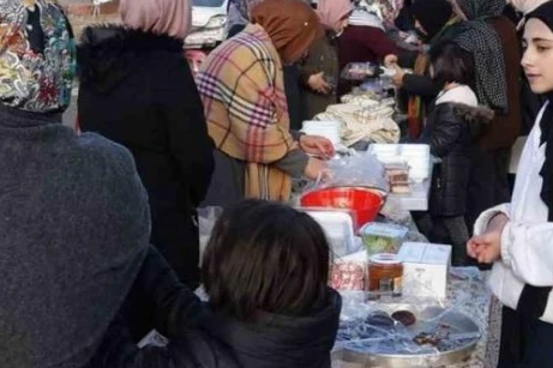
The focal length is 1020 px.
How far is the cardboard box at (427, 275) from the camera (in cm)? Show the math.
Edges: (424, 242), (424, 301)
True span ≈ 17.0 cm
Span in the image = 301 − 242 = 59 px
Depth = focal length × true span / span in the image = 1020 × 17.0 / 59 = 293.9 cm
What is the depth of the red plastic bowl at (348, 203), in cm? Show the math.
Edges: (306, 191), (376, 218)
True span ≈ 27.7 cm
Span in the image = √((376 − 306)² + (218 − 191)²) = 75 px
Depth = focal length × true span / span in the image = 1020 × 27.7 / 75 = 376.7 cm
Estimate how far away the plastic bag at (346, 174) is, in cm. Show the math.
Edges: (313, 185), (388, 189)
True span ≈ 32.1 cm
Span in the image = √((388 − 313)² + (189 − 185)²) = 75 px
Depth = focal length × true span / span in the image = 1020 × 32.1 / 75 = 436.6 cm
